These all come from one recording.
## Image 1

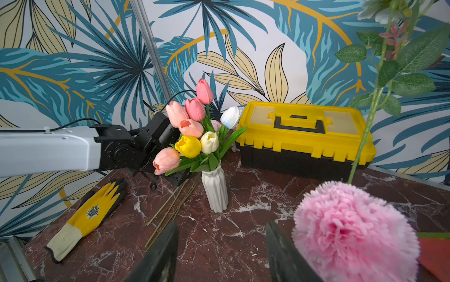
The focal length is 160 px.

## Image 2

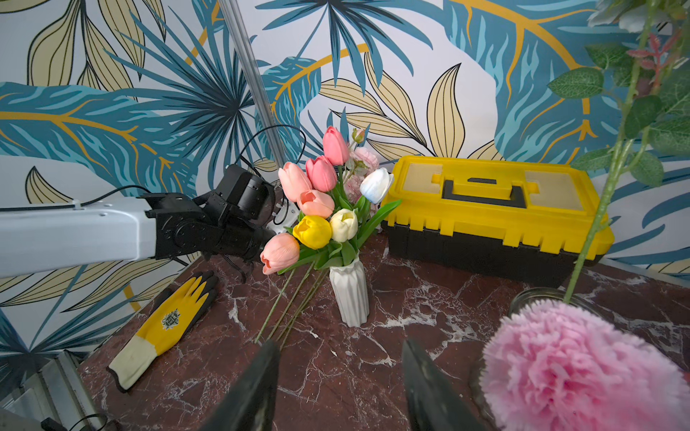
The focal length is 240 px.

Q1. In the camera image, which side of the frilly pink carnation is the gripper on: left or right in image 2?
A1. left

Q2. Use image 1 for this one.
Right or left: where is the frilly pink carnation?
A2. right

